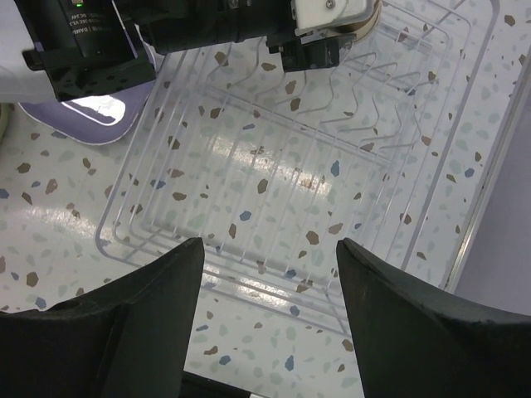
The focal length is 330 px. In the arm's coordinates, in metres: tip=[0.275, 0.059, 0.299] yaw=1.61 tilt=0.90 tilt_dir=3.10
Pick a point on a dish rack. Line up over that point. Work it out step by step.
Dish rack: pixel (270, 163)
Where the gripper would land: (248, 221)
Offset right in the picture ~ 0.028 m
Offset up in the picture ~ 0.079 m
Picture right, in the arm's axes = (cos(yaw), sin(yaw)) = (cos(1.61), sin(1.61)) = (-0.039, 0.999)
Picture up, in the arm's axes = (-sin(yaw), cos(yaw)) = (-0.999, -0.039)
Move = offset right * picture right + offset up * picture up = 0.028 * (-0.039, 0.999) + 0.079 * (-0.999, -0.039) = (-0.080, 0.025) m
Goal = tip + move = (0.275, 0.059) + (-0.080, 0.025) = (0.195, 0.084) m
Distance to move = sqrt((-0.080)**2 + 0.025**2) = 0.084 m
Lined up before the move (within 0.02 m)? 0.084 >= 0.02, so no
